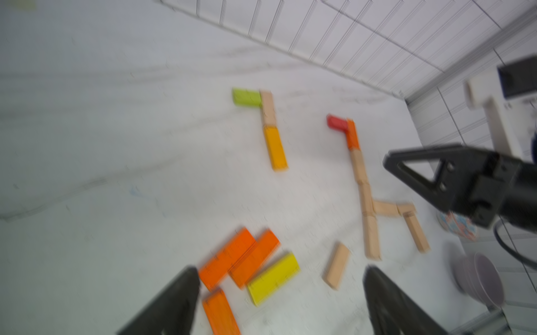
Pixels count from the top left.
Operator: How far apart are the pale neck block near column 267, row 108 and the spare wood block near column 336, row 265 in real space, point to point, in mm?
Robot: I get 329 mm.
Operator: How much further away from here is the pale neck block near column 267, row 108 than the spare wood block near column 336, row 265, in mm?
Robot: The pale neck block near column 267, row 108 sits 63 mm further back.
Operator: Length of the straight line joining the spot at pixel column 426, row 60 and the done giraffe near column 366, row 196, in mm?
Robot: About 541 mm apart.
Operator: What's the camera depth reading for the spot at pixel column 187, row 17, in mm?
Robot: Close to 429 mm.
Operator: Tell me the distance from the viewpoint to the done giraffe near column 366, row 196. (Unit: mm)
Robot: I'd estimate 455 mm.
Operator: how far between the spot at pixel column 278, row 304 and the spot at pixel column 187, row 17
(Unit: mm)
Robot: Estimated: 579 mm.
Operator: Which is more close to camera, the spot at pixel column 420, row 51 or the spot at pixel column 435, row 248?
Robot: The spot at pixel column 435, row 248.
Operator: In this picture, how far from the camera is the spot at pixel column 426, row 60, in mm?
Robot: The depth is 646 mm.
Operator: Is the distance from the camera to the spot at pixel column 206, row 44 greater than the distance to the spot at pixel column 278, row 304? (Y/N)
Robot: Y
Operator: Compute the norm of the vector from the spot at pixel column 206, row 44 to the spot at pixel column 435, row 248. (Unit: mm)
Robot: Best guess: 767 mm.
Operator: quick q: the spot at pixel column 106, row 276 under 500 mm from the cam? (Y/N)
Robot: Y
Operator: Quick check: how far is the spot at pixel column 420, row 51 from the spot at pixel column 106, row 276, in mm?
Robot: Somewhere around 911 mm.
